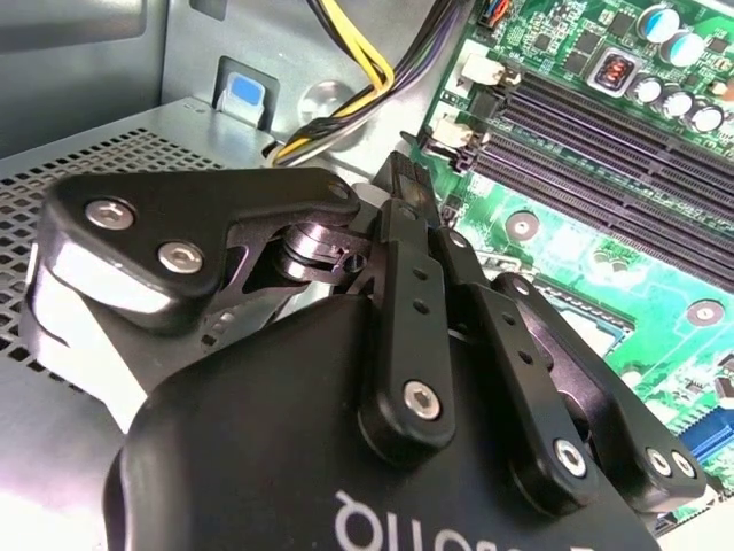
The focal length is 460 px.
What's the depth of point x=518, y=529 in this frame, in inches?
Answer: 2.5
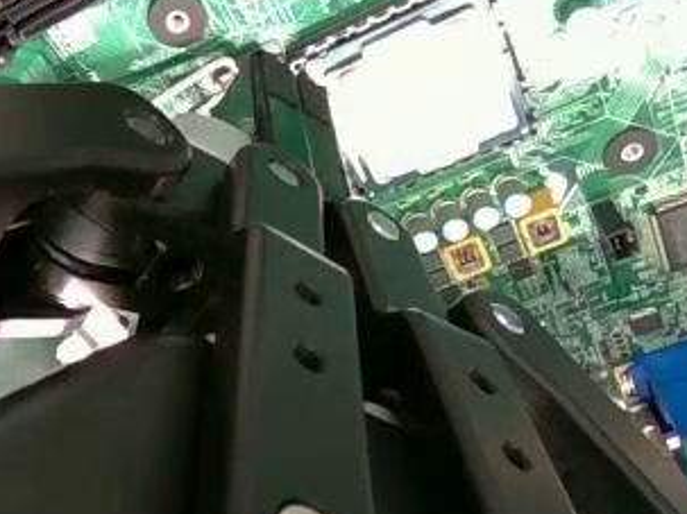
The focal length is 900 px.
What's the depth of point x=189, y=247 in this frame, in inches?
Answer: 4.6
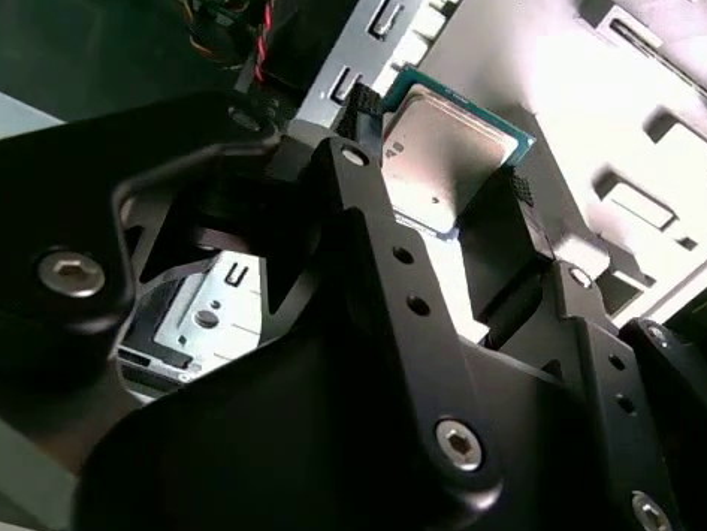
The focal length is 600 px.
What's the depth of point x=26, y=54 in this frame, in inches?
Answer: 8.5
